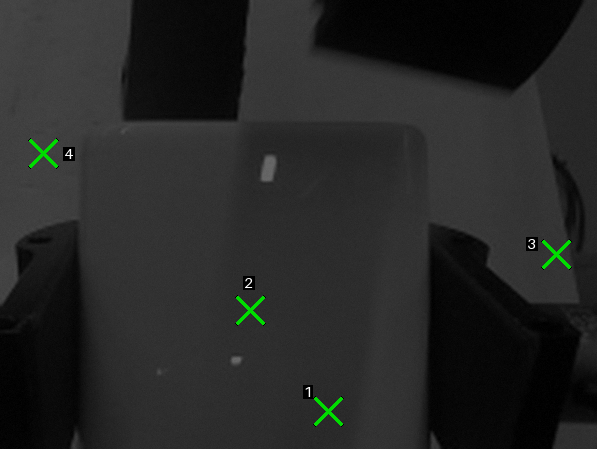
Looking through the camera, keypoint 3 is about 26.8 centimeters away.
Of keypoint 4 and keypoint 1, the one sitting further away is keypoint 4.
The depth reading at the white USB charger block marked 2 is 7.9 centimeters.
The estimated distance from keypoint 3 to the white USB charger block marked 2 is 21.6 centimeters.
